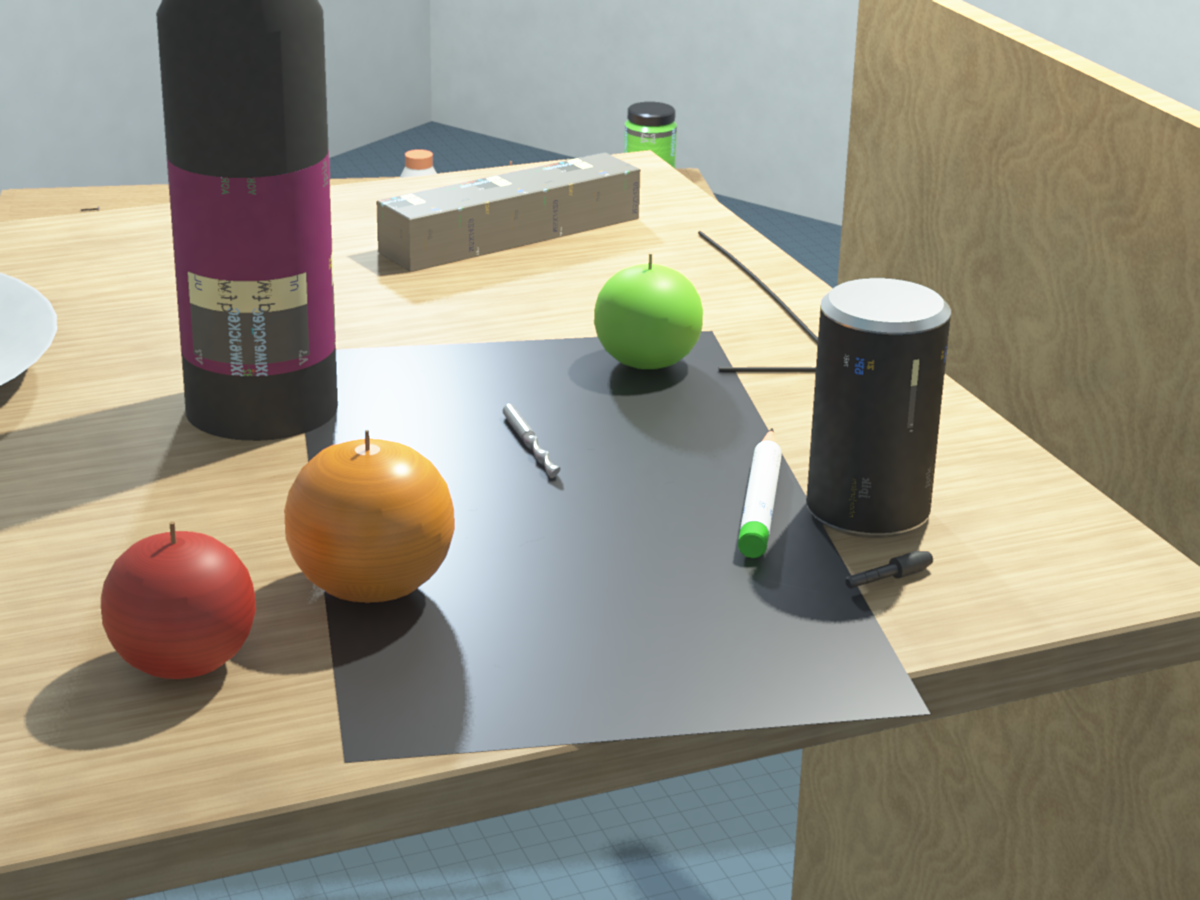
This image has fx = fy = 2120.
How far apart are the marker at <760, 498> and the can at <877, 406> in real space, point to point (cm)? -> Approx. 8.5 centimeters.
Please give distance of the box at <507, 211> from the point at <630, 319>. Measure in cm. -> Approx. 23.3 centimeters.
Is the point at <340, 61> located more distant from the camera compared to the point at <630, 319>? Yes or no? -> Yes.
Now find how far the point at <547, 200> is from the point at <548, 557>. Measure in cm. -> Approx. 45.5 centimeters.
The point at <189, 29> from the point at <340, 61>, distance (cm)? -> Approx. 334.2 centimeters.
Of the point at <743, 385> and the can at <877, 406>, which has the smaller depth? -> The can at <877, 406>.
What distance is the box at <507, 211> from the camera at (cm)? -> Approx. 145.3 centimeters.
